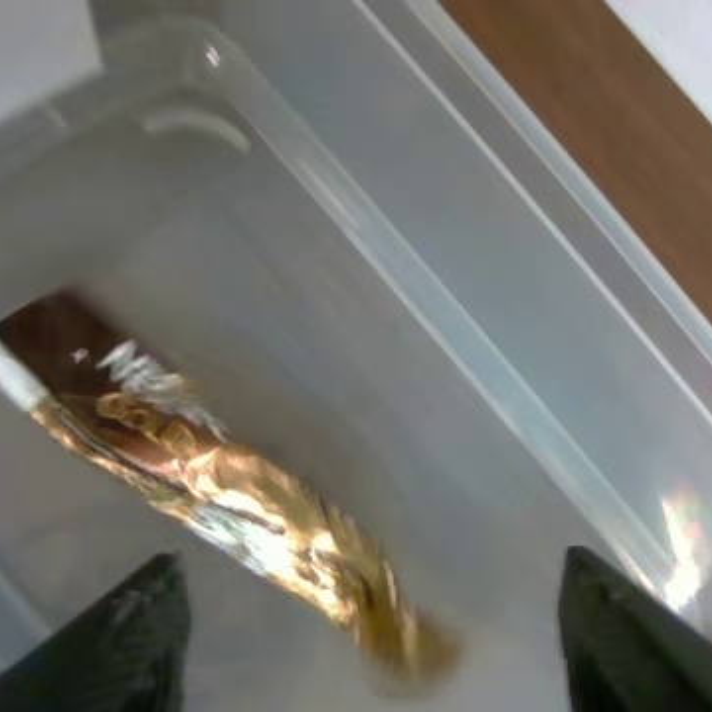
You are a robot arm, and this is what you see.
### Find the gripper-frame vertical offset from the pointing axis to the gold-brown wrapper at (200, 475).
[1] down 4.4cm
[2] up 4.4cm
[1] down 4.4cm

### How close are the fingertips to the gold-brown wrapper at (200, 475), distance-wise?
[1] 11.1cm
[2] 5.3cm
[1] 11.1cm

